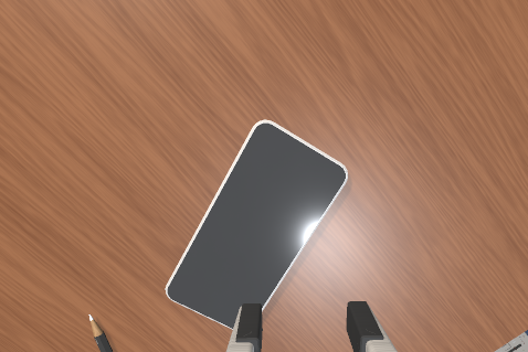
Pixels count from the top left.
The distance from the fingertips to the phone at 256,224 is 107 millimetres.
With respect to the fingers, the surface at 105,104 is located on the left.
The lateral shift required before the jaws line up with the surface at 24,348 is 224 millimetres left.
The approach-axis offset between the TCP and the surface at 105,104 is 111 millimetres.
